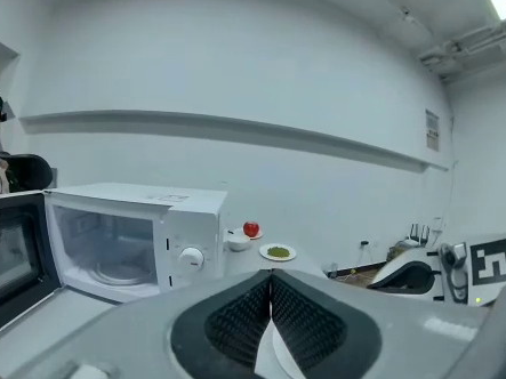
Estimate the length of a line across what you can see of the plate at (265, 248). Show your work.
Real size ≈ 15.5 cm
Edge pixels: (259, 252), (296, 252)
Apparent size = 296 − 259 = 37 px
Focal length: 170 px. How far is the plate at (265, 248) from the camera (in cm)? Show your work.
Depth = focal length × real size / apparent size = 170 × 15.5 / 37 = 71.2 cm
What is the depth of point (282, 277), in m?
0.097
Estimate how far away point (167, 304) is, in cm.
6.1
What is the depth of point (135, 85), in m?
1.034
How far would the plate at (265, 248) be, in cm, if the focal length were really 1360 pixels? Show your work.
Depth = focal length × real size / apparent size = 1360 × 15.5 / 37 = 569.7 cm
